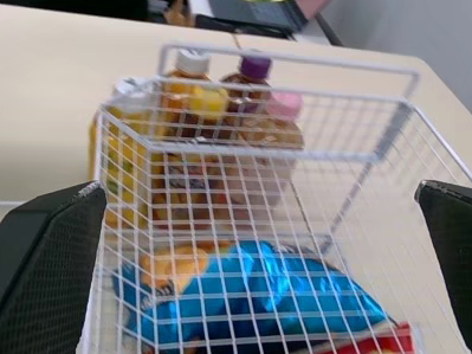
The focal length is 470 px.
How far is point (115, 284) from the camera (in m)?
0.369
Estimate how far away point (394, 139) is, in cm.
33.5
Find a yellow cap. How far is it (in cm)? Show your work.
Pixel: (208, 102)
Edge pixels: (189, 102), (227, 104)
Size in the image = √((227 − 189)² + (104 − 102)²) = 38 px
Physical size ≈ 3.1 cm
Depth = focal length × physical size / size in the image = 470 × 3.1 / 38 = 38.3 cm
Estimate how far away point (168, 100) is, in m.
0.371
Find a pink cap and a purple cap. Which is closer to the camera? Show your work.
Pink cap: at (284, 105), depth ≈ 38.5 cm
Purple cap: at (256, 68), depth ≈ 43.2 cm
Comparison: 38.5 < 43.2
Closer to the camera: pink cap
